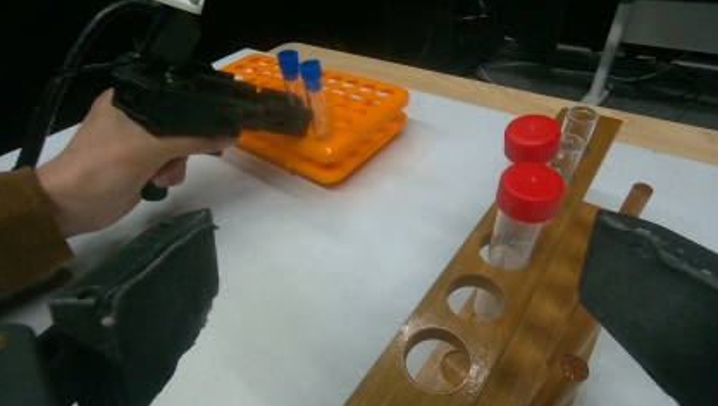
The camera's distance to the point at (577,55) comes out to 186.7 cm.
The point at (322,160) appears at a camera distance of 31.2 cm.
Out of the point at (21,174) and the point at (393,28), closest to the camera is the point at (21,174).
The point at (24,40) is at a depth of 79.4 cm.
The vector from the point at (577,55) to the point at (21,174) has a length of 221.5 cm.
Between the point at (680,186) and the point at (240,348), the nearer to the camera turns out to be the point at (240,348).
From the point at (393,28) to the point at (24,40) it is 118.8 cm.
